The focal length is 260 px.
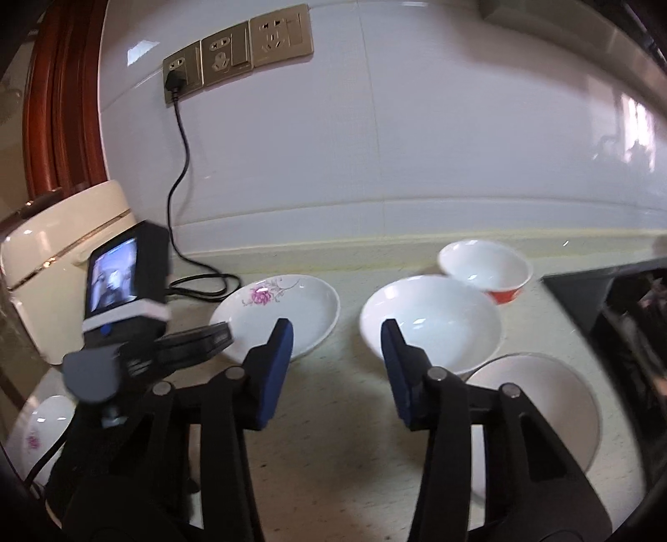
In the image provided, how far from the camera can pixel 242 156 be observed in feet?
1.09

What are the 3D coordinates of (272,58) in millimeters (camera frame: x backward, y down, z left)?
(-254, -273, 85)

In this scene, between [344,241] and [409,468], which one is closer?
[409,468]

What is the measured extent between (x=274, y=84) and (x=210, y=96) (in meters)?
0.10

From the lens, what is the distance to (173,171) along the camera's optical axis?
0.35 metres

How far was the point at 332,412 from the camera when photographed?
0.18 meters

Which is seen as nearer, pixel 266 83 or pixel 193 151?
pixel 266 83

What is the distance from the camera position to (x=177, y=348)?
0.396 ft

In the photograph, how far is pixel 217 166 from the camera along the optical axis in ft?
1.13

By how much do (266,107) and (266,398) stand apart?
349 millimetres

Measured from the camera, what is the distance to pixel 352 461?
0.14 meters

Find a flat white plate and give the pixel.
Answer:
(541, 400)

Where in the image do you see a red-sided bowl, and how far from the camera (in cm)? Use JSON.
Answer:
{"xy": [487, 267], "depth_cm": 28.3}

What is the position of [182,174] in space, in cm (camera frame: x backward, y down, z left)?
(-32.5, -13.6, 23.4)

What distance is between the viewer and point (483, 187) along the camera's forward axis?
1.026 ft

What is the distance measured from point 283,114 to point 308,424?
1.165 feet

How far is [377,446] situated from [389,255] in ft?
0.88

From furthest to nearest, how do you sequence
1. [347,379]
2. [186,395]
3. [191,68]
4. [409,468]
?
[191,68], [347,379], [409,468], [186,395]

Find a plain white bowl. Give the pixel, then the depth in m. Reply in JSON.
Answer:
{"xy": [433, 321], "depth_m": 0.229}

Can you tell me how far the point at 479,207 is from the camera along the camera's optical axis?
0.33 meters
